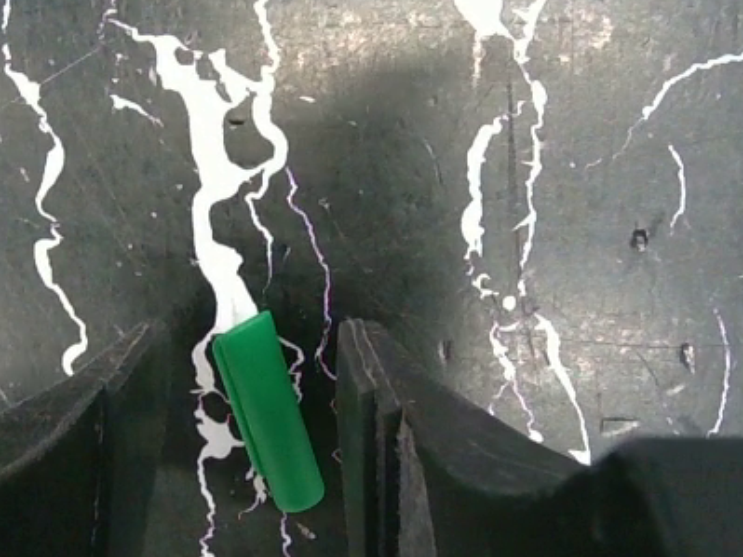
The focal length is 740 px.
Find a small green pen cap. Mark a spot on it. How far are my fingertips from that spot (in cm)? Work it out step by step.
Where the fingertips would meet: pixel (251, 333), depth ≈ 14.9 cm
Small green pen cap: pixel (272, 416), depth ≈ 14.7 cm
Ahead = object depth − fingertip depth = 14.7 − 14.9 = -0.2 cm
Right of the fingertips ≈ 0.4 cm
Down from the fingertips ≈ 1.6 cm
Straight-line distance = √(ahead² + right² + down²) = √((-0.2)² + 0.4² + 1.6²) = 1.7 cm
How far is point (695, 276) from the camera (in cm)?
14.3
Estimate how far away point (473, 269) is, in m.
0.147
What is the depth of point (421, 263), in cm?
14.8
